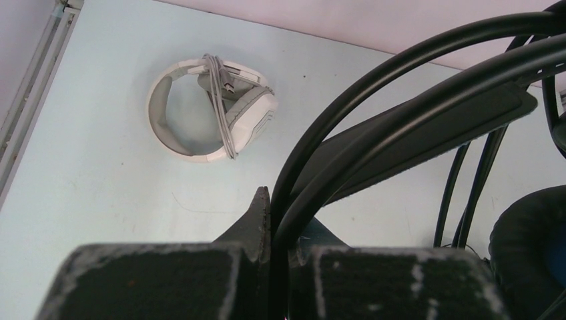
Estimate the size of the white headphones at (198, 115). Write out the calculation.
Real size ≈ 17.9 cm
Edges: (167, 147), (247, 68)
Size in pixels = √((247 - 167)² + (147 - 68)²) = 112 px
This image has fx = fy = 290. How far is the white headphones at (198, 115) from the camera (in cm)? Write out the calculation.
Distance from the camera = focal length · real size / size in pixels = 290 · 17.9 / 112 = 46.3 cm
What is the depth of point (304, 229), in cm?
8.9
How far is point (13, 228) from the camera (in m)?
0.412
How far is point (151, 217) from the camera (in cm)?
45.2
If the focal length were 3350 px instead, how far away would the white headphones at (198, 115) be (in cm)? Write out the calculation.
Distance from the camera = focal length · real size / size in pixels = 3350 · 17.9 / 112 = 535.4 cm
